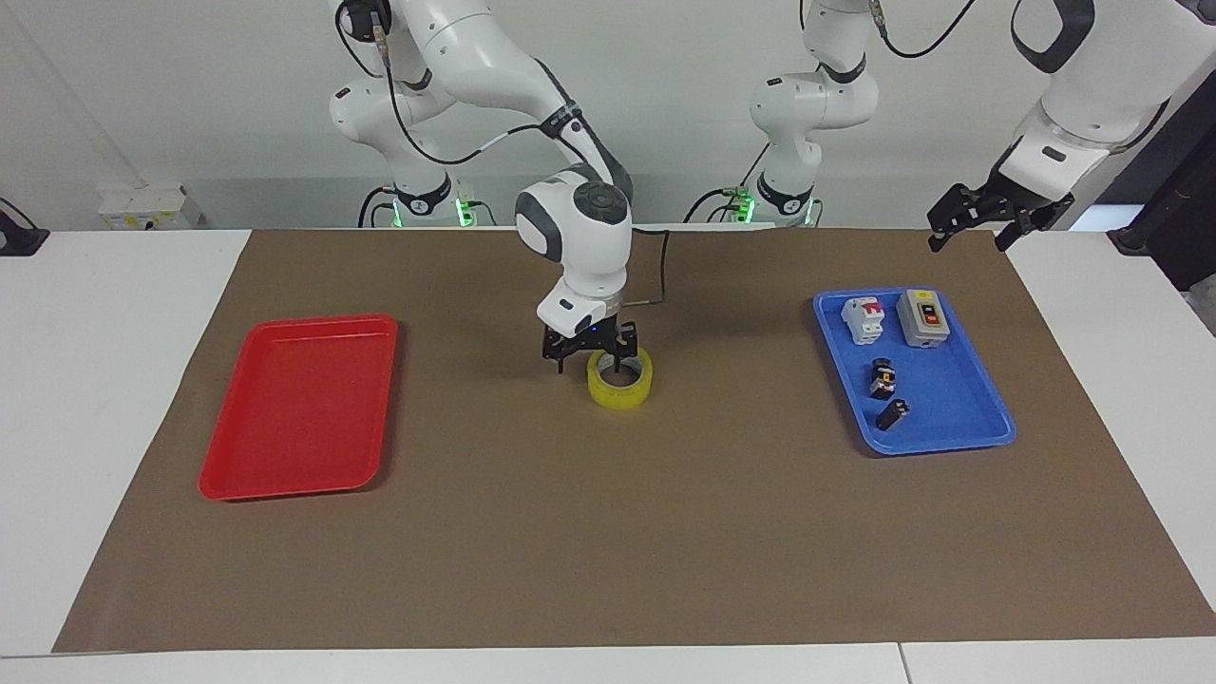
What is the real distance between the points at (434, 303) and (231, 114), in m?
1.074
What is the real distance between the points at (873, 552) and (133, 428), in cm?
118.2
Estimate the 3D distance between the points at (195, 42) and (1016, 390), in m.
2.029
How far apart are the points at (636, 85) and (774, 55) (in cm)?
38.4
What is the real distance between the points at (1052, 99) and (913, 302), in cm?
54.3
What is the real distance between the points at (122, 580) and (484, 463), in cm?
51.3
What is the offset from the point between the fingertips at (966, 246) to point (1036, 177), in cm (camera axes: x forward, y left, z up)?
-19.7, 5.2, 3.6
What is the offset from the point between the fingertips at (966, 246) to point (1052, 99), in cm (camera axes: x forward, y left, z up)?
-19.4, 3.5, 11.3
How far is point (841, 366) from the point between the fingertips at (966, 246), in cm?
31.3
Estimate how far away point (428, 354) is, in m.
1.054
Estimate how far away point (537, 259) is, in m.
1.201
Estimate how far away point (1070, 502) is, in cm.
91.9
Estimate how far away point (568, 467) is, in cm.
92.8
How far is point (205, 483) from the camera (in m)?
0.875
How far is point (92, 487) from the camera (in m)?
0.893
